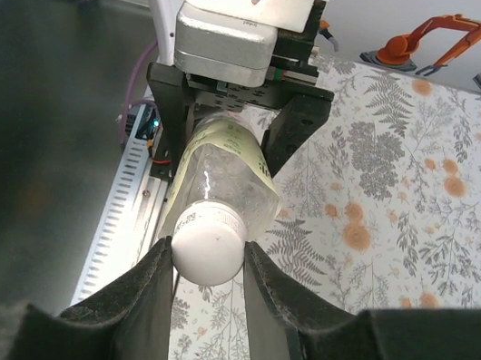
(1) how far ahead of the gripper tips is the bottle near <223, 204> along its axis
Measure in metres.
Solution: 0.014 metres
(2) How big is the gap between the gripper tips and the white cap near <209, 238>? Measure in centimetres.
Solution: 1.3 centimetres
